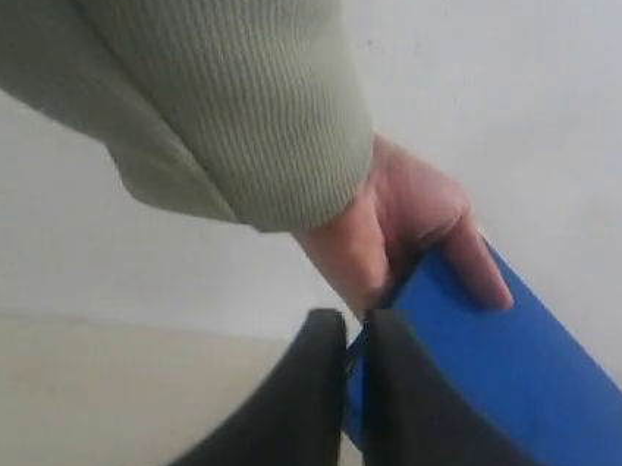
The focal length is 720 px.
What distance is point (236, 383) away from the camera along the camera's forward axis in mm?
656

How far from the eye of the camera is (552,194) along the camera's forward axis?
24.82 inches

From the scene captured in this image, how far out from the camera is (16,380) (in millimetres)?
605

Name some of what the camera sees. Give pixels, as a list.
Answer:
- binder [546, 396]

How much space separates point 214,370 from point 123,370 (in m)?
0.078

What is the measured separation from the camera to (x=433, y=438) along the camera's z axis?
0.252 ft

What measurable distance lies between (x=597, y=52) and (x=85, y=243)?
0.463 metres

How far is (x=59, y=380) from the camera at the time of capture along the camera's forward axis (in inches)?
24.21

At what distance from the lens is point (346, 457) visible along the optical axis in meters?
0.116

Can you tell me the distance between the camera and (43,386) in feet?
1.979

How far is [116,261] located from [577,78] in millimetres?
428

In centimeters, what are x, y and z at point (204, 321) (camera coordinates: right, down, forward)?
(-9.9, 8.3, 69.6)

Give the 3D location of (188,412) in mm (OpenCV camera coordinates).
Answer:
(-98, 145, 606)

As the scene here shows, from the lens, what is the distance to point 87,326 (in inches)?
27.10

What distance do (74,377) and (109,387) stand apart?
0.103 feet
